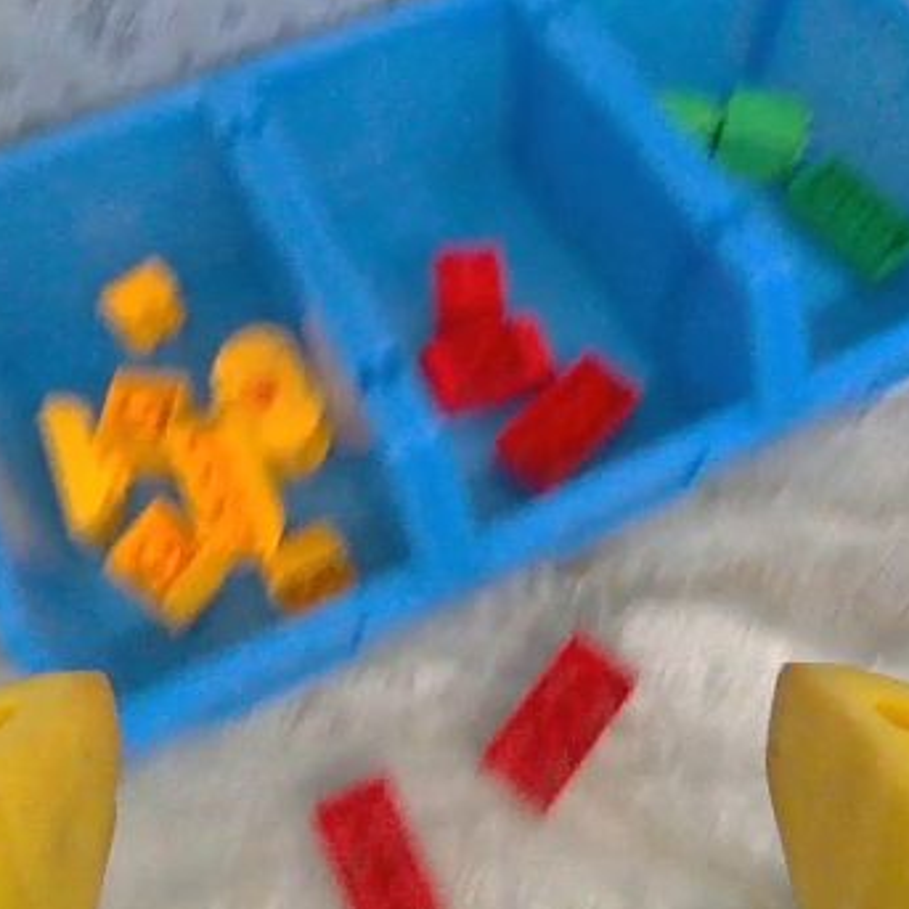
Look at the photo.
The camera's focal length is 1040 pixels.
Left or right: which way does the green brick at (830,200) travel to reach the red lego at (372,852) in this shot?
Left
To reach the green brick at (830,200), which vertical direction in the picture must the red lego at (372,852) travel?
Up
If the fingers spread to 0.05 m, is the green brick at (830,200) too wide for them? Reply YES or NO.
NO
